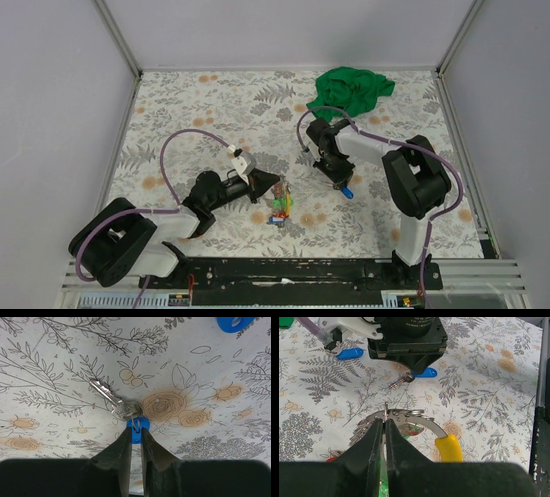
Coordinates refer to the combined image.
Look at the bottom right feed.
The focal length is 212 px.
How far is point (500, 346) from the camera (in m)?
0.462
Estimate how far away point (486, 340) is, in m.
0.469
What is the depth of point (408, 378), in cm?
35.4
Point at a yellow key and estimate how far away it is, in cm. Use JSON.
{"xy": [449, 447], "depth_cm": 16.3}
